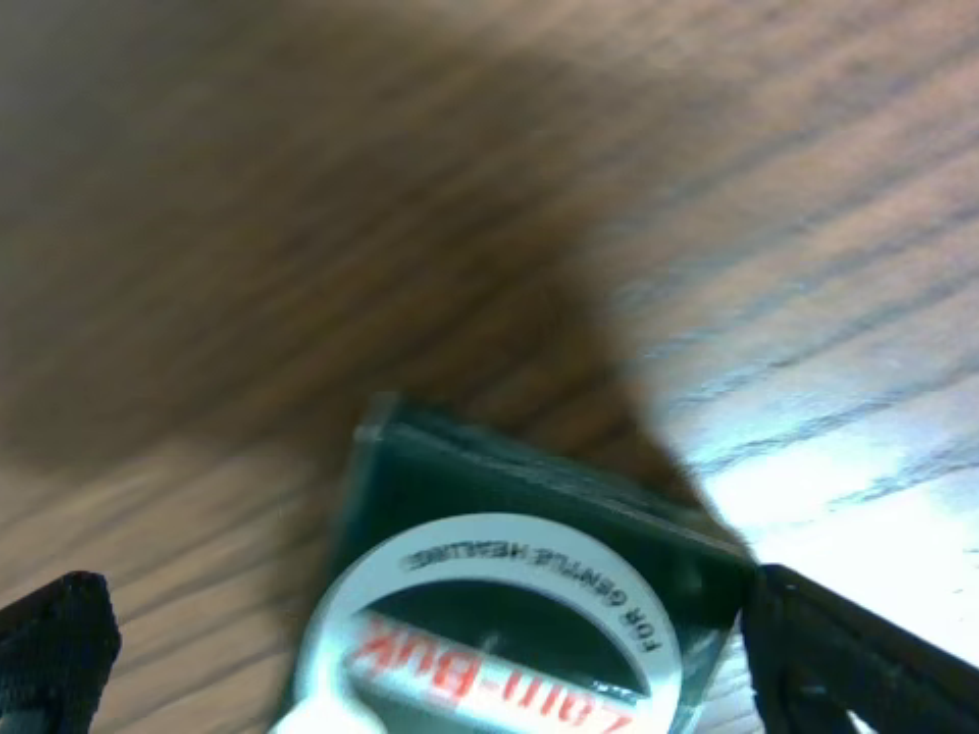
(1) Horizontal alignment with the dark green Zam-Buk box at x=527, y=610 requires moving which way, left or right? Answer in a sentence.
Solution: To center on the dark green Zam-Buk box at x=527, y=610, the arm must translate right.
